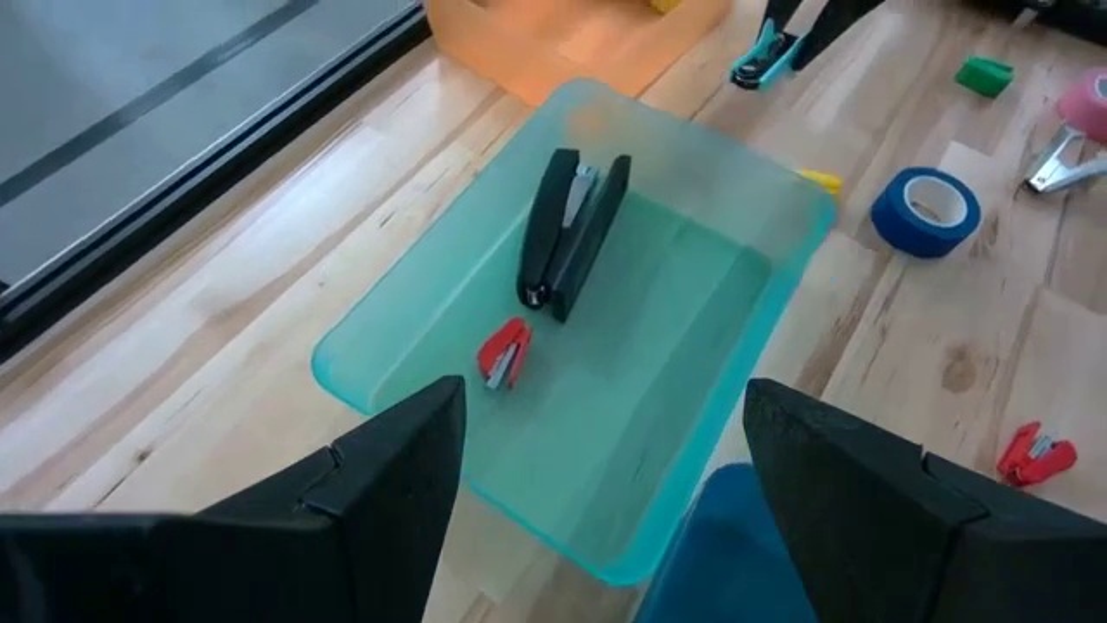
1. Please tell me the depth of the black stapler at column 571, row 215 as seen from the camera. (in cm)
Around 36.7 centimeters.
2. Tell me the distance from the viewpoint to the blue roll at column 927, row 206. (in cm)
Around 38.9 centimeters.
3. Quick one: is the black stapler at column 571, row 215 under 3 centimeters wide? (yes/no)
No.
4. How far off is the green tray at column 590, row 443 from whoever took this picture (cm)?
Around 32.2 centimeters.
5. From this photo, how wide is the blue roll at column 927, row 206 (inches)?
Around 2.4 inches.
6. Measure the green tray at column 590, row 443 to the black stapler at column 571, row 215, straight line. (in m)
Around 0.146 meters.
